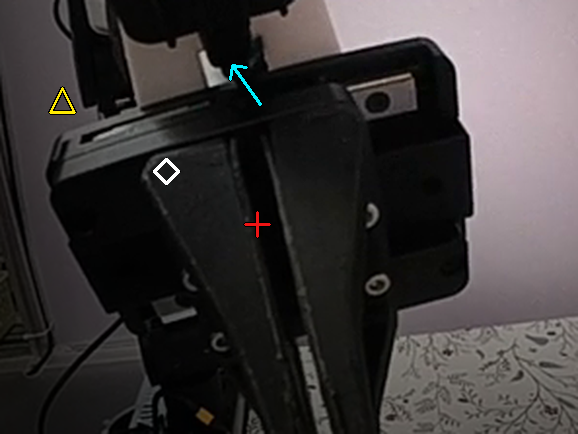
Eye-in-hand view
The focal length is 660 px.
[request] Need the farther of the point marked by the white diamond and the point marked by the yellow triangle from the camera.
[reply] the point marked by the yellow triangle
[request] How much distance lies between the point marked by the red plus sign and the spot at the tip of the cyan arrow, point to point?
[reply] 42 millimeters
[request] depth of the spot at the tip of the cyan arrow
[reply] 155 millimeters
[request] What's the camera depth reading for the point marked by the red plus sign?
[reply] 138 millimeters
